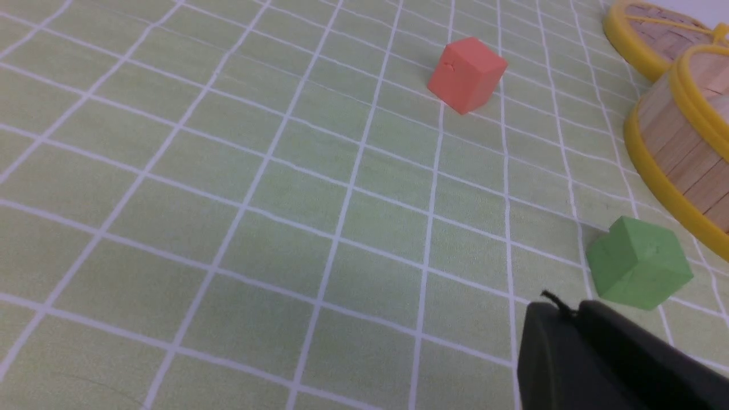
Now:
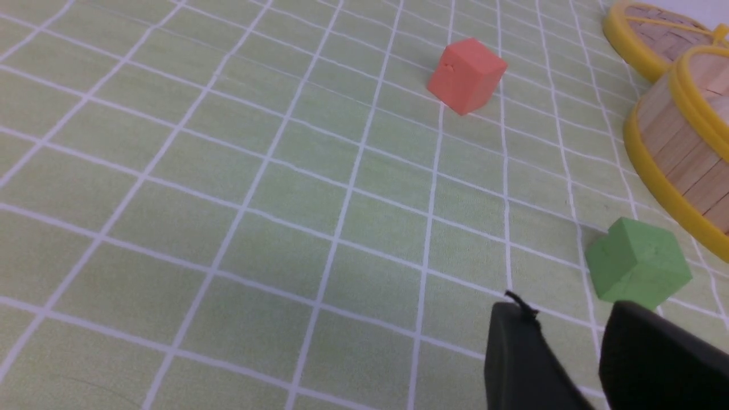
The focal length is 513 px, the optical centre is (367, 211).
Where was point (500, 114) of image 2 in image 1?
[501, 113]
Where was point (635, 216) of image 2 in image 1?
[636, 215]
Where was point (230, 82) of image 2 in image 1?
[230, 80]
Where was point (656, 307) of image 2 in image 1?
[656, 306]
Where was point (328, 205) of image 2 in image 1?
[329, 203]
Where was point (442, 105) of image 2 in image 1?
[442, 104]
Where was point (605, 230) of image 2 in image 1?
[606, 229]
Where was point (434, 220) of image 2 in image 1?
[435, 218]
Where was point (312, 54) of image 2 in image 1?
[312, 53]
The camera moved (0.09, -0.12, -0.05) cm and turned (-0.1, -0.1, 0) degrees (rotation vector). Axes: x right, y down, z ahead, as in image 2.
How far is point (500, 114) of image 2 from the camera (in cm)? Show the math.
Match in image 1: (501, 113)
Lens distortion: small
Corrected for the turn = (501, 113) rotated by (0.1, 0.1, 0) degrees = (502, 112)
Shift in x = 502 - 500 = 2 px, too small to triangulate
Depth ≈ 40.8 cm
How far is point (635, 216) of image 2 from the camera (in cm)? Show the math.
Match in image 1: (636, 215)
Lens distortion: small
Corrected for the turn = (636, 215) rotated by (0.1, 0.1, 0) degrees = (637, 214)
Shift in x = 637 - 635 = 2 px, too small to triangulate
Depth ≈ 37.1 cm
